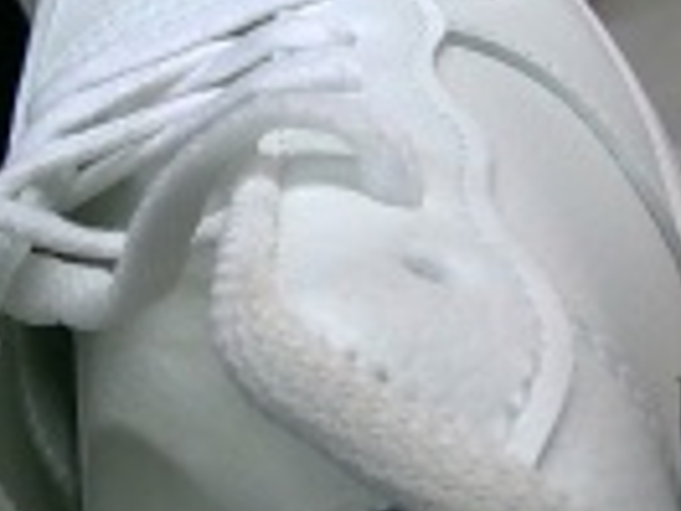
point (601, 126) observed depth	136 mm
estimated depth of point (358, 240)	89 mm
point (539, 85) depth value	133 mm
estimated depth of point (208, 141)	105 mm
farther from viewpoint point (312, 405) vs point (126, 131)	point (126, 131)
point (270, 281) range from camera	83 mm
